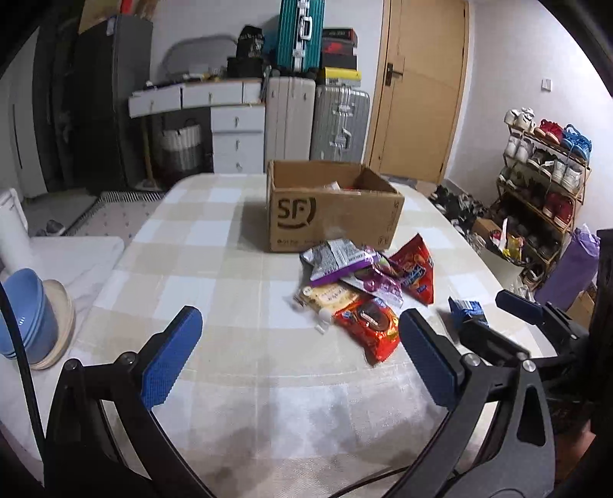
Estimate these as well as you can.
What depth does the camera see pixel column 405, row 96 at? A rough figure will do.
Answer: approximately 2063 millimetres
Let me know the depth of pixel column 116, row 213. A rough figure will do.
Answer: approximately 1478 millimetres
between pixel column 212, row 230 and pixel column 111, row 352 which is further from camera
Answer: pixel column 212, row 230
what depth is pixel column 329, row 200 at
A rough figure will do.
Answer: approximately 376 millimetres
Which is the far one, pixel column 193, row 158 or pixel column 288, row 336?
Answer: pixel column 193, row 158
